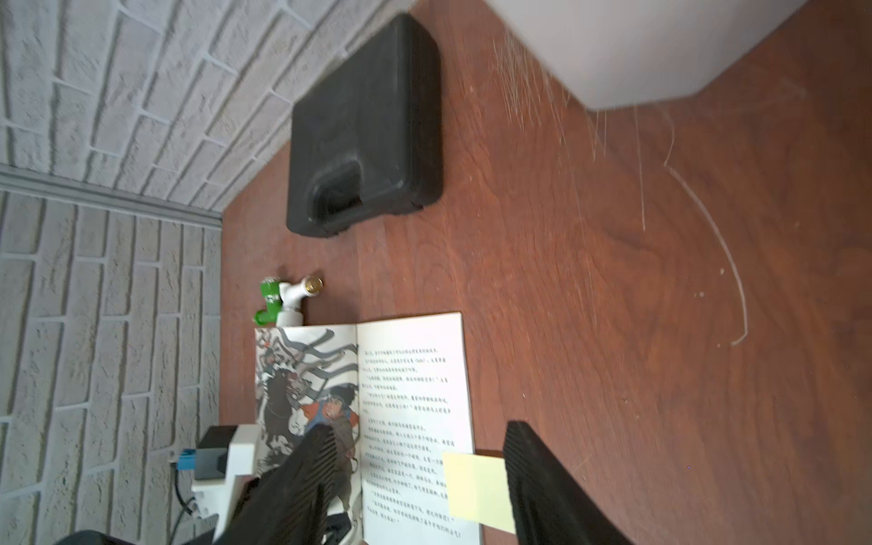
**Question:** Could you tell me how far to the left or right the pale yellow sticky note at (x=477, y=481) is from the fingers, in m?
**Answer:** 0.048 metres right

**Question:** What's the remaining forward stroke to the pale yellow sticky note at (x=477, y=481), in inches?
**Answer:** 4.3 inches

